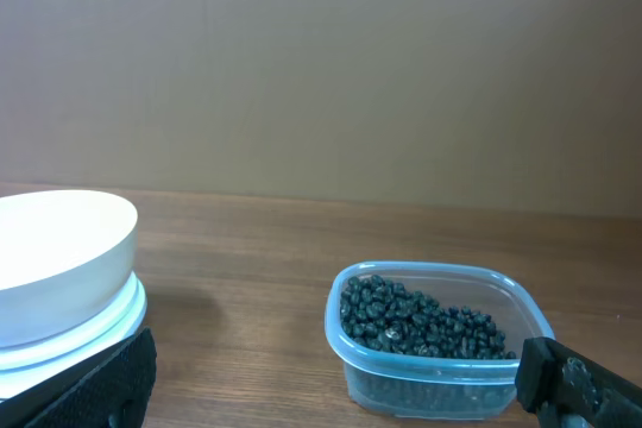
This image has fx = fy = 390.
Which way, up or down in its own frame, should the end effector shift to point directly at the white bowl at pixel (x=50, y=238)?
down
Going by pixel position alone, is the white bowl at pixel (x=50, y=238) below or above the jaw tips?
above
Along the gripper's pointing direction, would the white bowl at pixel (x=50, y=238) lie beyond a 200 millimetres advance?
yes
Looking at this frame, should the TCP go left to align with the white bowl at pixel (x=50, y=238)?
yes
